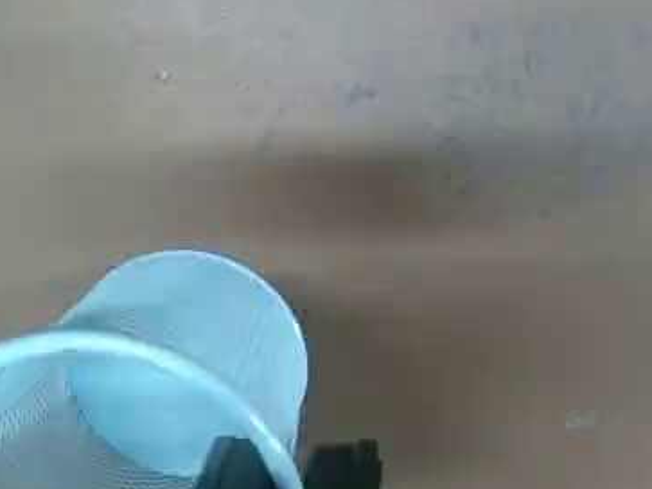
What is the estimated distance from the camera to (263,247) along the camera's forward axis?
228 mm

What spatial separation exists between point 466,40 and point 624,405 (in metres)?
0.136

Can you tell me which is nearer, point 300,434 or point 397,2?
point 397,2

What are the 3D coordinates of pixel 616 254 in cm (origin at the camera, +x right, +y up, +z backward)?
(9.7, -0.3, -22.8)

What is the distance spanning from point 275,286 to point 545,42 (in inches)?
4.54

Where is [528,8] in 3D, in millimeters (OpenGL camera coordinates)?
(62, 73, -213)

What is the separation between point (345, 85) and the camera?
0.218m

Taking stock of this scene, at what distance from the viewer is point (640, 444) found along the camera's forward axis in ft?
0.792

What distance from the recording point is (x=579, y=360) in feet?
0.772

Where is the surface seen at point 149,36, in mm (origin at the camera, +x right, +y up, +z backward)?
(-54, 64, -216)

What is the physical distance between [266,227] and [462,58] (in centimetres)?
8.2

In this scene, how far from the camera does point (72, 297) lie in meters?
0.233

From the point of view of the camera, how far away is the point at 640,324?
23.3 cm

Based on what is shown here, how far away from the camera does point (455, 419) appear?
240 millimetres

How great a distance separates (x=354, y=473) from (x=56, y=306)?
0.468ft

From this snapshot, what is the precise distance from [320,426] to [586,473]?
9.7 cm

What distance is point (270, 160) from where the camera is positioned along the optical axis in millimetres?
223

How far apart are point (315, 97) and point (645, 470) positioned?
0.573 ft

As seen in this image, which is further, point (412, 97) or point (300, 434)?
point (300, 434)

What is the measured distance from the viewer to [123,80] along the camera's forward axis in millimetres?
218

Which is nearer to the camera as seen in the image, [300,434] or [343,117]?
[343,117]
